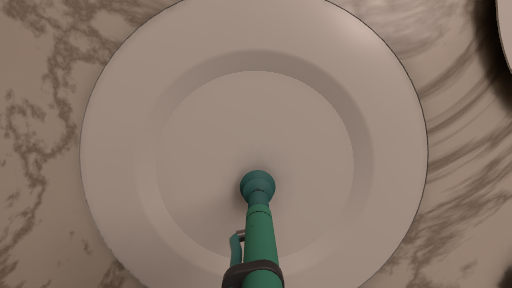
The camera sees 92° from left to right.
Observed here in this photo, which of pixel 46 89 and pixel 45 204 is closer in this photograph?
pixel 46 89

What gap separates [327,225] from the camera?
25.1 centimetres

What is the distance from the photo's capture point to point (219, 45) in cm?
20.9

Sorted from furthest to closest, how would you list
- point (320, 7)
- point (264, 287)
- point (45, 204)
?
1. point (45, 204)
2. point (320, 7)
3. point (264, 287)

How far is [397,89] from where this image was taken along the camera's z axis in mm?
218

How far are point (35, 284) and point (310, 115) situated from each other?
337mm

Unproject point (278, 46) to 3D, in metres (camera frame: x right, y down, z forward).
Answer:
(0.019, -0.082, 0.210)

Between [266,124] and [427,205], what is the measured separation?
0.186 metres

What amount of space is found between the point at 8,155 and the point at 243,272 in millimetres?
269

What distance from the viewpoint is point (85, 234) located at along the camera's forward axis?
255 mm

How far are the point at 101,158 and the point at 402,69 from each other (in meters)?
0.278

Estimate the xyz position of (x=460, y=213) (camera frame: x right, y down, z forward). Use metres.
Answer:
(0.211, 0.072, 0.257)

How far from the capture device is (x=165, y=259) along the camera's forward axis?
247 millimetres

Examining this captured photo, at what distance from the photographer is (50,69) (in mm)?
223

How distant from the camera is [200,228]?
0.250 meters

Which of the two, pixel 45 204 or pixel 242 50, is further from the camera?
pixel 45 204

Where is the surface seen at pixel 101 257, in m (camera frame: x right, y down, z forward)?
(-0.162, 0.119, 0.260)

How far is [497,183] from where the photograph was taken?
0.251m

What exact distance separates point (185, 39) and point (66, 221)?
0.712 ft

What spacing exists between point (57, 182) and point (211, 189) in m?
0.151

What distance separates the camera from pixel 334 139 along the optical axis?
0.769ft

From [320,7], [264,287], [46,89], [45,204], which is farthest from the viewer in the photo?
[45,204]

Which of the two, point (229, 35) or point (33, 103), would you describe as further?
point (33, 103)
